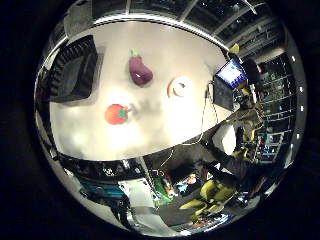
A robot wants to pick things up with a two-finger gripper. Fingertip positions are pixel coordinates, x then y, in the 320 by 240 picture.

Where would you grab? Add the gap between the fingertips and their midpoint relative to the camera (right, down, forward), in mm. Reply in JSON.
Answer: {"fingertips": [[127, 70], [146, 65]], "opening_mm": 90, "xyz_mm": [-149, -149, 306]}

